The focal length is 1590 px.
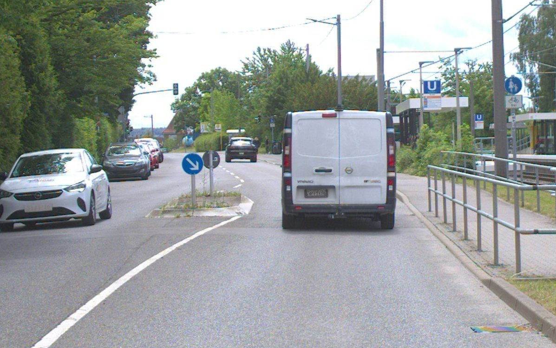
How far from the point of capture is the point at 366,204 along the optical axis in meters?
24.7

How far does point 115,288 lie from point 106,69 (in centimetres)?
5604

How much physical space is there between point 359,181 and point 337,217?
2.15ft

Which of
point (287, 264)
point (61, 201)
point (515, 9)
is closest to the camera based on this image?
point (287, 264)

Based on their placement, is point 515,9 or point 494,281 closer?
point 494,281

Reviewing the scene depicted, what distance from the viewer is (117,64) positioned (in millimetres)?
68703

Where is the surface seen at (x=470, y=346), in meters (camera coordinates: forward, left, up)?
(11.57, -1.40, -1.25)

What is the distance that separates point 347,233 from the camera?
81.4 ft

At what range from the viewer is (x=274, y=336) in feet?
40.0

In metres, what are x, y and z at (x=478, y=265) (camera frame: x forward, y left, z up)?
(18.70, -2.36, -1.07)

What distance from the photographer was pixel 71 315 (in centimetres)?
1347

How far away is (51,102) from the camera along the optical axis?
59564 mm

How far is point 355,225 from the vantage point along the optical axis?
2679 centimetres

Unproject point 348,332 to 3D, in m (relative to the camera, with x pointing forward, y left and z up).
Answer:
(12.46, -0.55, -1.24)

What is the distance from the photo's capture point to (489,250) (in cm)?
2054

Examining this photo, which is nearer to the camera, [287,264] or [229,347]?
[229,347]

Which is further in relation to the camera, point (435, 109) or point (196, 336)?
point (435, 109)

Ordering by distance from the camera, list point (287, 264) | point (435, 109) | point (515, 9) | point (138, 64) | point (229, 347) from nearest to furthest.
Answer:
point (229, 347) → point (287, 264) → point (515, 9) → point (435, 109) → point (138, 64)

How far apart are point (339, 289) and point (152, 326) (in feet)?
11.6

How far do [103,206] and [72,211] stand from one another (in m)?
0.58

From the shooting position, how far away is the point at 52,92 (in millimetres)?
59605

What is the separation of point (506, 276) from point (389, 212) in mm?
7654

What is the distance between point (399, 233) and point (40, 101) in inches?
1172
